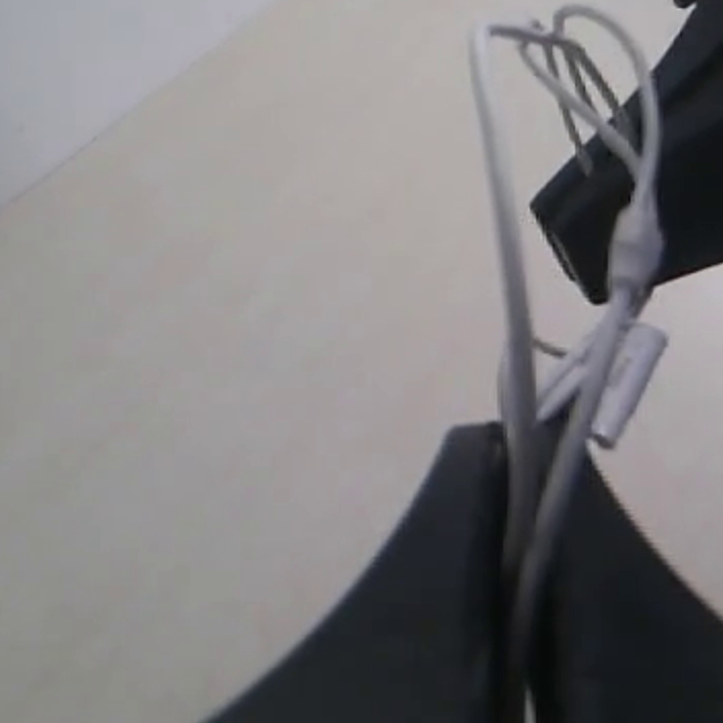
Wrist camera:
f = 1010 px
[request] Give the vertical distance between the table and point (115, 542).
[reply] 0 mm
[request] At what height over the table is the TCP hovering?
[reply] 351 mm
